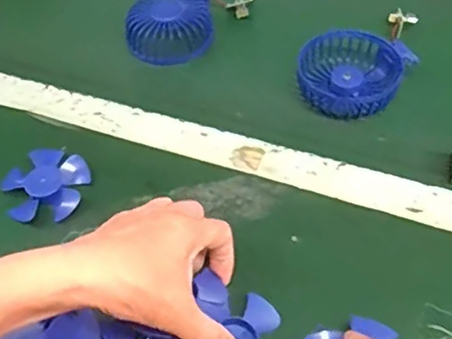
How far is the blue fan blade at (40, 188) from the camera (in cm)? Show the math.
Endpoints: (0, 184), (90, 183)
Real size ≈ 7.5 cm
Size in pixels = √((90 - 0)² + (184 - 183)²) = 90 px
Focal length ≈ 590 px
Distance = focal length · real size / size in pixels = 590 · 7.5 / 90 = 49.2 cm
